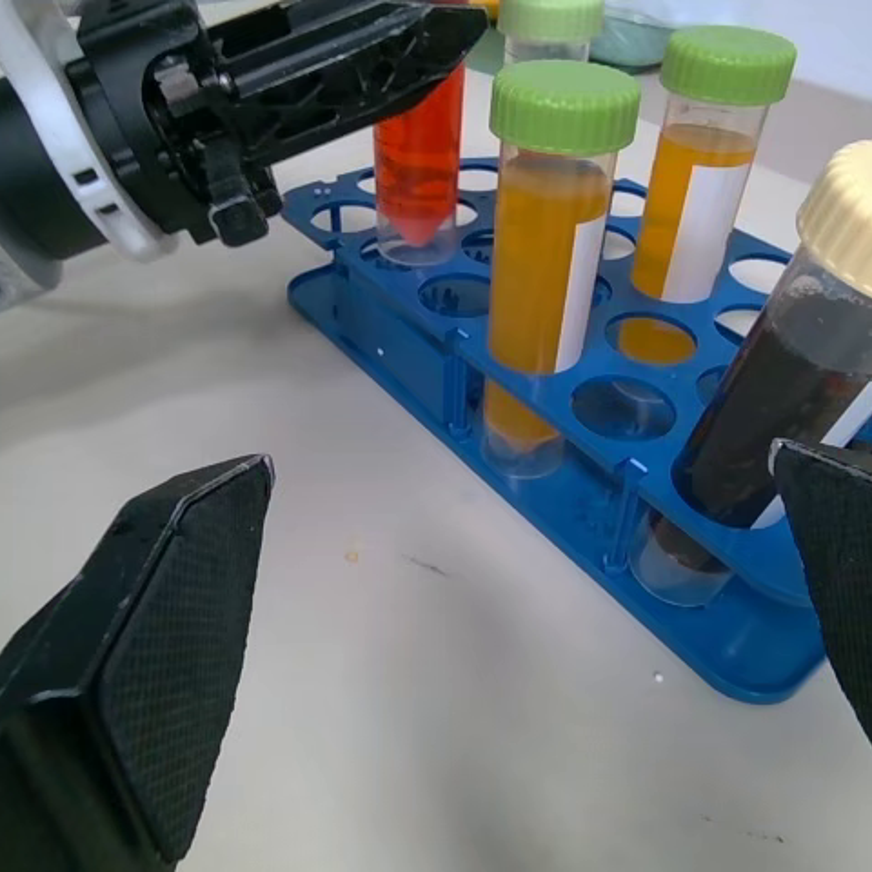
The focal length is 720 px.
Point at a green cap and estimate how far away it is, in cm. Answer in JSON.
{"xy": [716, 64], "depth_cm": 18.9}
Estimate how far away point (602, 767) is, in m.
0.166
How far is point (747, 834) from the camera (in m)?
0.154
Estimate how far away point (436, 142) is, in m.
0.225
